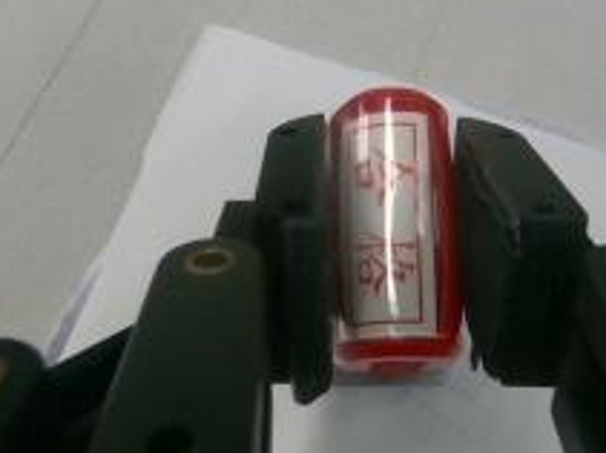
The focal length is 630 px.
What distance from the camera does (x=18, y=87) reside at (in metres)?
0.173

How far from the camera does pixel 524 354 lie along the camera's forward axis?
0.287 feet

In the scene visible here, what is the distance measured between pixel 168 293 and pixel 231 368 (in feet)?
0.052

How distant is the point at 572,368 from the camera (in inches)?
3.11

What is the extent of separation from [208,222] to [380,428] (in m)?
0.064

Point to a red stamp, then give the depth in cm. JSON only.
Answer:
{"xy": [394, 236], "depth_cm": 10.2}

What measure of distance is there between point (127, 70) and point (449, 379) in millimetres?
117

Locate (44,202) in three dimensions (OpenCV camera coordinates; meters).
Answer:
(-0.065, -0.006, 0.163)

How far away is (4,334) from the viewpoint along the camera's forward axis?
0.152m

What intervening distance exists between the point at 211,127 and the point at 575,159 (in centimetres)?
9.6

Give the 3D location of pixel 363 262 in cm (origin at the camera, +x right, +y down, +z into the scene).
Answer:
(1.0, 0.6, 10.2)

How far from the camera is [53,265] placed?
6.20 inches

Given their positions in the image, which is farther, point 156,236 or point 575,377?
point 156,236

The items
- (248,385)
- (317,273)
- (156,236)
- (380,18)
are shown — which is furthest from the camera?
(380,18)

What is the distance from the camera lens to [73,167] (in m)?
0.165

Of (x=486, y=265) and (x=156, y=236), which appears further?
(x=156, y=236)

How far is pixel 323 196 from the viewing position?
92 mm

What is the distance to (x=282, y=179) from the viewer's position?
0.312ft
